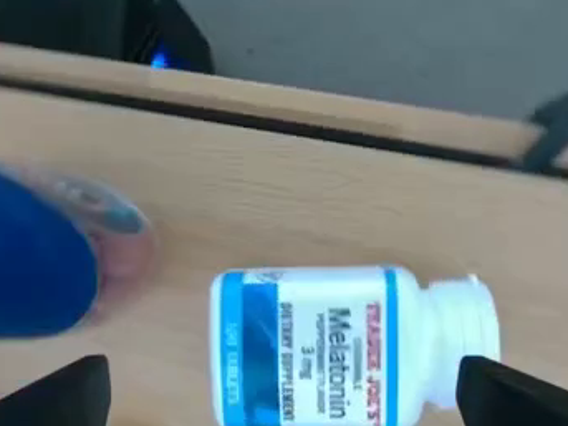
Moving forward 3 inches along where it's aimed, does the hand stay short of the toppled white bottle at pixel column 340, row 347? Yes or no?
no
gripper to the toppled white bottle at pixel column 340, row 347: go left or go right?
right
